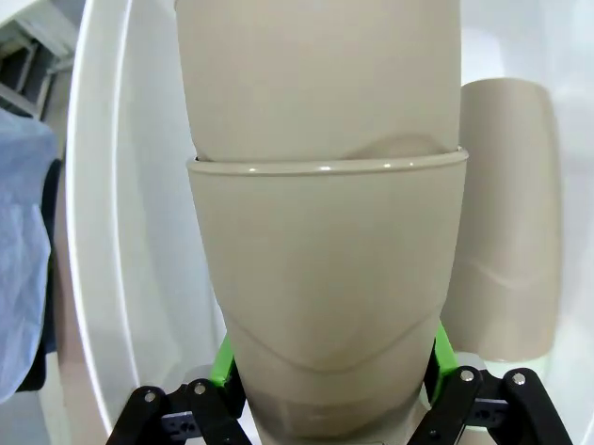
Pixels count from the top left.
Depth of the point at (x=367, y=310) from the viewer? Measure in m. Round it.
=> 0.08 meters.
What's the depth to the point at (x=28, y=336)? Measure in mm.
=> 290 millimeters.
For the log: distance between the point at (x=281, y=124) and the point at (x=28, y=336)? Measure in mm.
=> 411 millimeters.
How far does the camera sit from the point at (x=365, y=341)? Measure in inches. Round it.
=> 3 inches.
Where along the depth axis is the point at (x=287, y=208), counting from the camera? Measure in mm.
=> 66 millimeters.
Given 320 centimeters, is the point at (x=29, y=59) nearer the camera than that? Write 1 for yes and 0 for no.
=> 1
